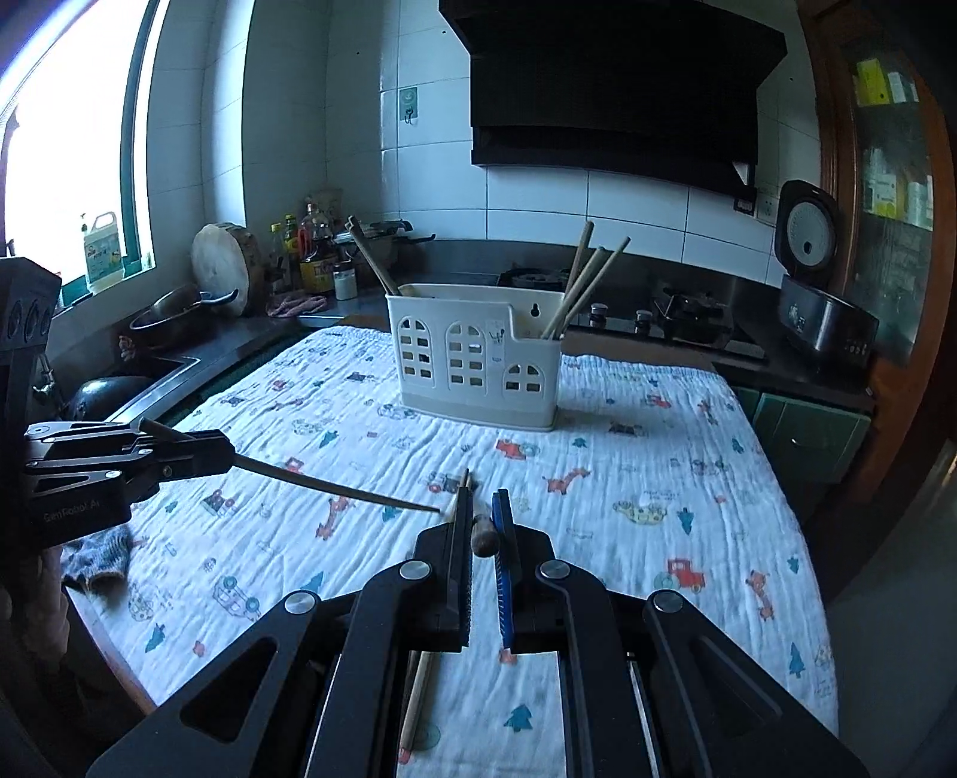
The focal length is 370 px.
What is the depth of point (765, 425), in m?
0.625
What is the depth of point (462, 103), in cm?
91.5
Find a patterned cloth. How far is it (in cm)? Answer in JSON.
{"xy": [652, 487], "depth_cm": 32.0}
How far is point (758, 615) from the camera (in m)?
0.187
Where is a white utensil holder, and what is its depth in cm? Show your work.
Location: (473, 358)
Opposite edges: (395, 349), (560, 361)
Span in pixels = sqrt((560 - 395)^2 + (361 - 349)^2) = 165 px
Physical span ≈ 18.6 cm
Depth = focal length * physical span / span in pixels = 370 * 18.6 / 165 = 41.7 cm
